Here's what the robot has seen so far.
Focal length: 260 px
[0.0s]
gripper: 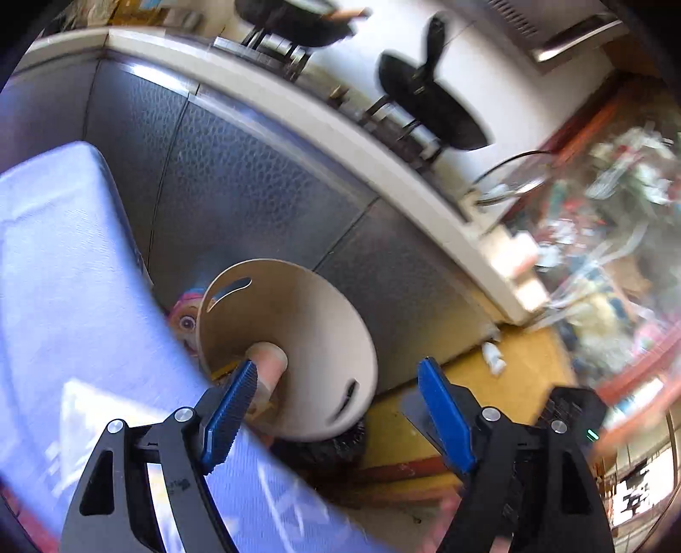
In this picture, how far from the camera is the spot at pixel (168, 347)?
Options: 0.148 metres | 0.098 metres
0.148 metres
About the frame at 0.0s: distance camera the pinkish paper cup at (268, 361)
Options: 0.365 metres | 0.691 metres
0.365 metres
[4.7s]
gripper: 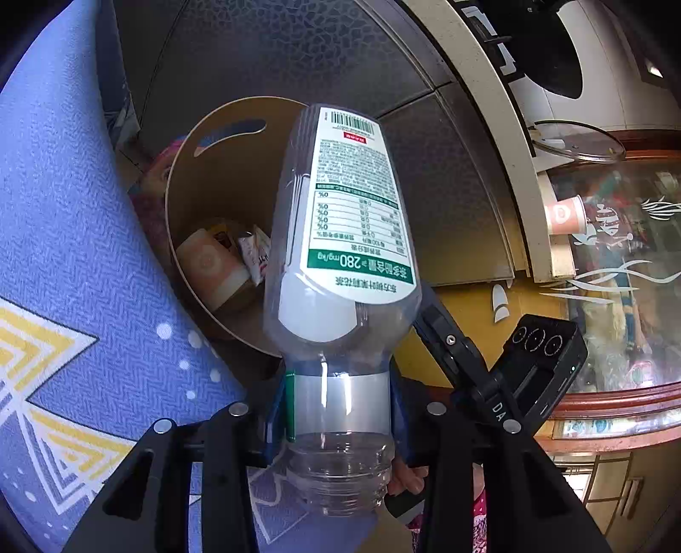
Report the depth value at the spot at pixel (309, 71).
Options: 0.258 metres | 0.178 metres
0.258 metres
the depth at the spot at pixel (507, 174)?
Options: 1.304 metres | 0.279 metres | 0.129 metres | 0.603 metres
0.279 metres
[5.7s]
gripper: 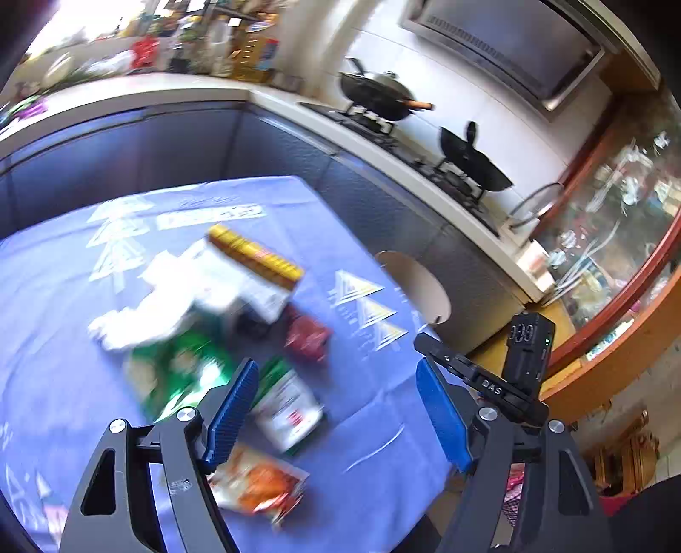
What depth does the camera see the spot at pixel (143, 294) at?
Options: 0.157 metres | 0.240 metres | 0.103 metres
0.240 metres
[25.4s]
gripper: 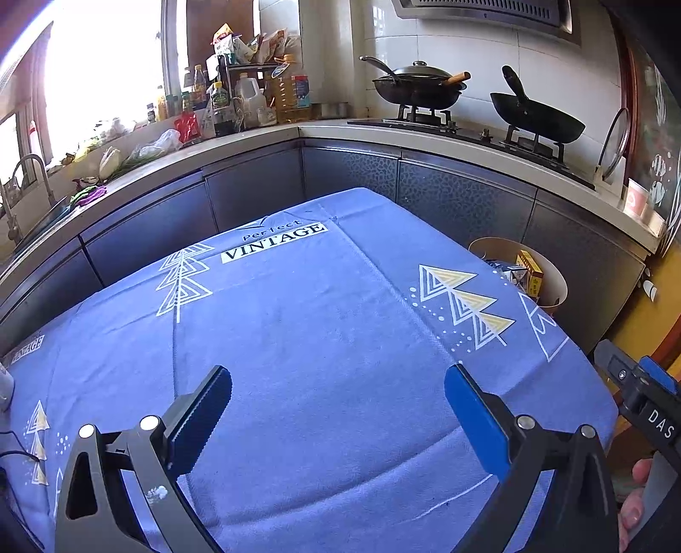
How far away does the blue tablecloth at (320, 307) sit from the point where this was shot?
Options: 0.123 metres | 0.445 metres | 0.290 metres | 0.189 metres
0.290 metres
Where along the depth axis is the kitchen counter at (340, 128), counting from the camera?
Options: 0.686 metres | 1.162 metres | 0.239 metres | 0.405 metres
0.686 metres
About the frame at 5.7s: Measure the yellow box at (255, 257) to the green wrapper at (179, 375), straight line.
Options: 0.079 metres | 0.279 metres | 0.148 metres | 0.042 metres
0.148 metres
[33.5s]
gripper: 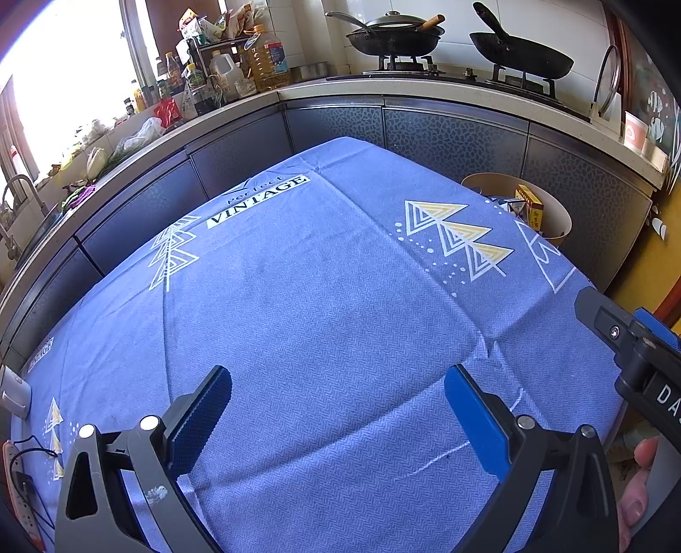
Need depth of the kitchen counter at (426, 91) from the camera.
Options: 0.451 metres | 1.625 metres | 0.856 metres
0.451 metres
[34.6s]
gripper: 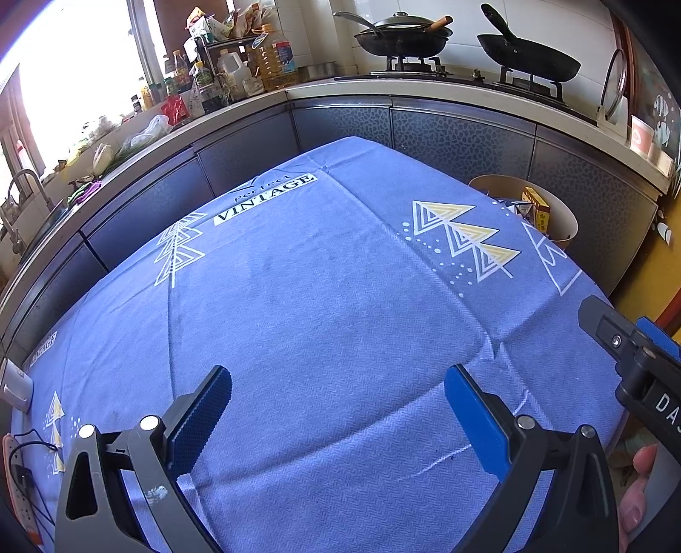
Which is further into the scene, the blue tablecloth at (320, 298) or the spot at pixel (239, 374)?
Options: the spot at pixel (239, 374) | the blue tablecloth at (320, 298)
the blue tablecloth at (320, 298)
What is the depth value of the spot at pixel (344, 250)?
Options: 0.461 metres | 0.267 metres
0.267 metres
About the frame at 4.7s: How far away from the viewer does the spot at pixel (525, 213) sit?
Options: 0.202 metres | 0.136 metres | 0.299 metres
0.299 metres
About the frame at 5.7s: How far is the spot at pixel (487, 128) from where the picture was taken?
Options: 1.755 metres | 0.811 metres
0.811 metres
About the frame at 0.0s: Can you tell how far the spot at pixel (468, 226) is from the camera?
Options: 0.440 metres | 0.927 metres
0.440 metres
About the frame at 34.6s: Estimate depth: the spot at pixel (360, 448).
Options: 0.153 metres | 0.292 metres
0.153 metres
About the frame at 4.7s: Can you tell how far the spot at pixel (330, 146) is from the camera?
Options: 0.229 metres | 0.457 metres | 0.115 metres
0.115 metres
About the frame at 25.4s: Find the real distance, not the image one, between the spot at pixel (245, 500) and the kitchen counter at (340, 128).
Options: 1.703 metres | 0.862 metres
0.862 metres
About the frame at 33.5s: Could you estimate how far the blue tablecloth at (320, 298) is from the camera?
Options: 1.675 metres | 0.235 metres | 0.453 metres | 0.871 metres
0.235 metres
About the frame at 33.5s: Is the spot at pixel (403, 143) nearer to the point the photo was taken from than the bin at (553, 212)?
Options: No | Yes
No
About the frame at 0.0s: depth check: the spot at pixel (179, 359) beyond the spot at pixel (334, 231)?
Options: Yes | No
No
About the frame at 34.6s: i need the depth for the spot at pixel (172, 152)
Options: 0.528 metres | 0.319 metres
0.528 metres
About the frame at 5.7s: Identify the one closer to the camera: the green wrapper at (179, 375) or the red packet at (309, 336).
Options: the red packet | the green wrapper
the green wrapper
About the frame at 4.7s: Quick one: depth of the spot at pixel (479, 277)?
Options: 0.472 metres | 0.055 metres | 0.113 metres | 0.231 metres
0.472 metres
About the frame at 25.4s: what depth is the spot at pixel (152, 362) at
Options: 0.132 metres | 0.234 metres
0.234 metres
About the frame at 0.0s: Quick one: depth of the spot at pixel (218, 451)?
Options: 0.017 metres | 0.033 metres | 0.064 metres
0.064 metres
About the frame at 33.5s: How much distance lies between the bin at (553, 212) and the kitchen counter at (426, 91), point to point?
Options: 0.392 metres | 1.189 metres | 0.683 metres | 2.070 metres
0.392 metres
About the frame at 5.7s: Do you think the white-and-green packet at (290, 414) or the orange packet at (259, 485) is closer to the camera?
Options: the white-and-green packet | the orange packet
the orange packet
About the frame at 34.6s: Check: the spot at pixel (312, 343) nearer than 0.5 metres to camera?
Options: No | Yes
Yes
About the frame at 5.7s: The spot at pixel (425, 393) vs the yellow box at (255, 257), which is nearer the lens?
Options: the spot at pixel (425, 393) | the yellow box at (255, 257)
the spot at pixel (425, 393)
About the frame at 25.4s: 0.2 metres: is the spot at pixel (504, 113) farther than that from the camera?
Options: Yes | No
Yes
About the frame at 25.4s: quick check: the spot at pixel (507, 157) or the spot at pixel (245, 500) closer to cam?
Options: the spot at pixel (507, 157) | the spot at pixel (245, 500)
the spot at pixel (245, 500)
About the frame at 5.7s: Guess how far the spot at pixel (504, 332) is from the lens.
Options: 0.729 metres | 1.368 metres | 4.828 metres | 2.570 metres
0.729 metres
